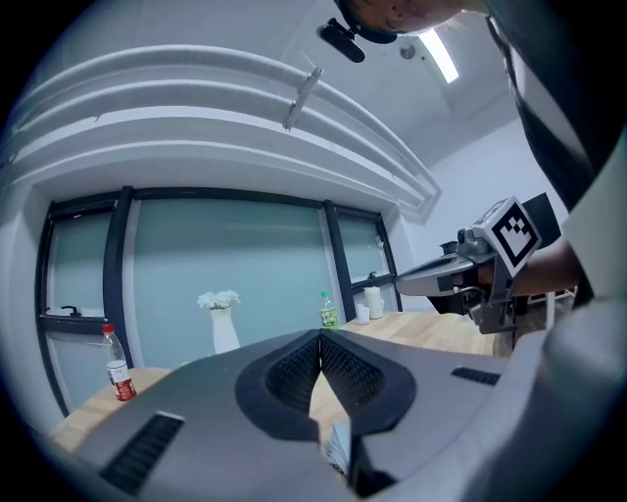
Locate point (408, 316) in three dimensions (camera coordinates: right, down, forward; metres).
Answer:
(0.529, 0.359, 0.715)

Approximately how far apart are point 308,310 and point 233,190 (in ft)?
3.73

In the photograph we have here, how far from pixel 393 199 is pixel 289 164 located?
4.799 feet

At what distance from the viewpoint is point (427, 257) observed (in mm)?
1974

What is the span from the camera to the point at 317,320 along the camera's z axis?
1.17 meters

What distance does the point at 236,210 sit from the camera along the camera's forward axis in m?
1.07

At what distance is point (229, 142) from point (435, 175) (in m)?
3.10

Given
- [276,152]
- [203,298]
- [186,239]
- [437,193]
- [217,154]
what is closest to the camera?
[203,298]

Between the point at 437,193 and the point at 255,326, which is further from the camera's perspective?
the point at 437,193

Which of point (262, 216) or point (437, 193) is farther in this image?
point (437, 193)

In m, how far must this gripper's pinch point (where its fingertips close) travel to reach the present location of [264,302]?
1.00

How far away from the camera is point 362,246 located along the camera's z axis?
171.1 centimetres

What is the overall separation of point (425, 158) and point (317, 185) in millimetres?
2579

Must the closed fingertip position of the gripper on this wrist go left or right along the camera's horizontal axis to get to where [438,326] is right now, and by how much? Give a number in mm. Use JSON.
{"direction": "right", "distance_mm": 502}

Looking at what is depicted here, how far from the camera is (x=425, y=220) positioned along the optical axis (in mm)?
2245

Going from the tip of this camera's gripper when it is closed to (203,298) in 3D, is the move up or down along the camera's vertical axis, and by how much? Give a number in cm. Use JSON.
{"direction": "down", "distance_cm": 10.4}

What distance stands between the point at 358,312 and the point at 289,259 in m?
0.68

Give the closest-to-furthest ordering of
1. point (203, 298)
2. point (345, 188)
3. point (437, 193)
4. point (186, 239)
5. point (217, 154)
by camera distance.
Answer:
point (203, 298) < point (217, 154) < point (186, 239) < point (345, 188) < point (437, 193)

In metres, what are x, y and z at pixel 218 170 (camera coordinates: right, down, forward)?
(-0.645, -0.560, 0.818)

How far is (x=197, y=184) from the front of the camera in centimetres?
87.3

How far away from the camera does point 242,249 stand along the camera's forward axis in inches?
40.25

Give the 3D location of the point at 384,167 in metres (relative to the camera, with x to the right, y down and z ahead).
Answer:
(0.718, -0.880, 1.306)

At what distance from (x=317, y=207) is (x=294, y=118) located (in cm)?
83.4

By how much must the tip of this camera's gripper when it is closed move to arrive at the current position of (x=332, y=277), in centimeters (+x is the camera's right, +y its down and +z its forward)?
(16.2, 18.2, 124.8)

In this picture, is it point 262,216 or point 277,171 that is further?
point 262,216

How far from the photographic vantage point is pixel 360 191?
1.40 meters

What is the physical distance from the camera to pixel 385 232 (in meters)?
1.92
